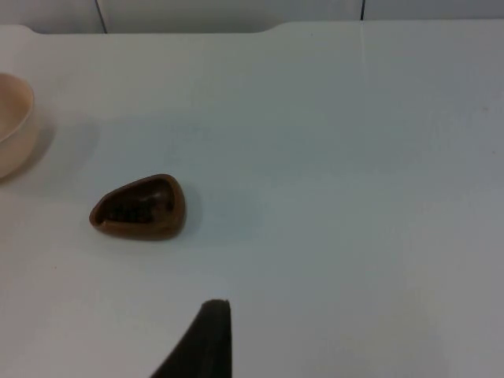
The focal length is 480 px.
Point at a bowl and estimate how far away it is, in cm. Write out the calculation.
Location: (21, 94)
Opposite edges: (18, 78), (18, 167)
Apparent size = 167 - 78 = 89 px
Physical size ≈ 10.5 cm
Distance = focal length * physical size / apparent size = 480 * 10.5 / 89 = 56.6 cm
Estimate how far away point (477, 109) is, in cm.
58.0
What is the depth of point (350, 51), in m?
0.674
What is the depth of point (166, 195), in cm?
50.4
